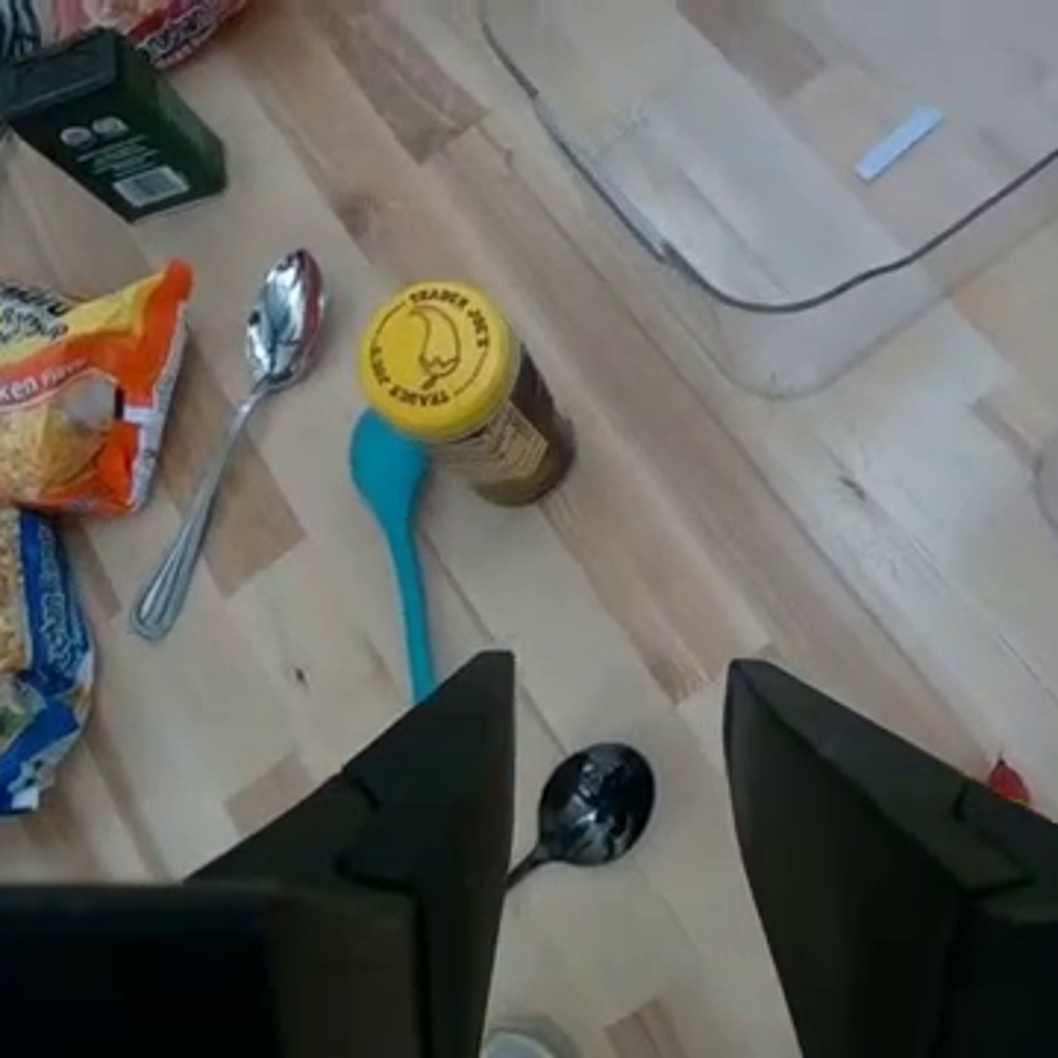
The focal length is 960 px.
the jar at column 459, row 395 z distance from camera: 28.7 cm
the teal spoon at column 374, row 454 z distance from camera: 39.7 cm
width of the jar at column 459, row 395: 4.2 cm
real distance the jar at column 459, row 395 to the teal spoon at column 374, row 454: 11.9 cm
